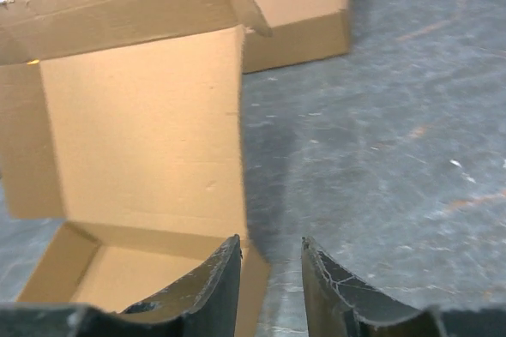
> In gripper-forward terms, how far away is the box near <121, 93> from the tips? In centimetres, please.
20.8
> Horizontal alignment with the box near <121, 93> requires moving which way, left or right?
left
